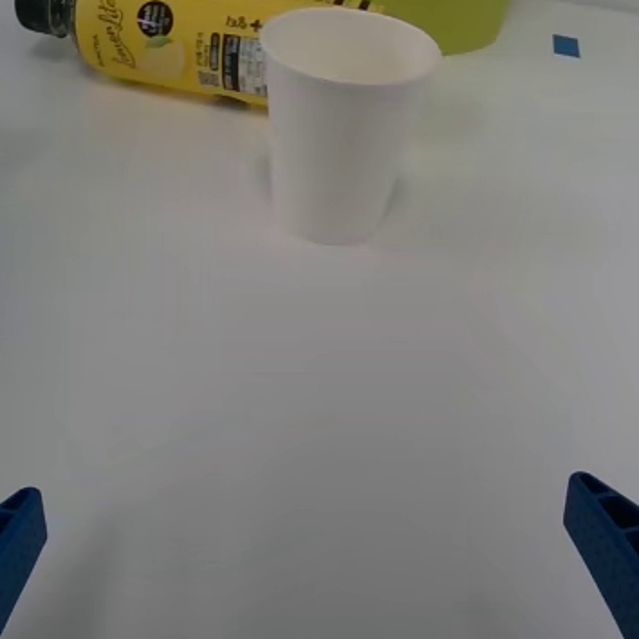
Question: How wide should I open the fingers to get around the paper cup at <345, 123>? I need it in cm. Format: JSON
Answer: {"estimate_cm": 6.0}

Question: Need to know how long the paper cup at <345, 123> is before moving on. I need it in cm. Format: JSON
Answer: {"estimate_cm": 9.8}

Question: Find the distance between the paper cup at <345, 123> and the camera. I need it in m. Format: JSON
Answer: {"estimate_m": 0.268}

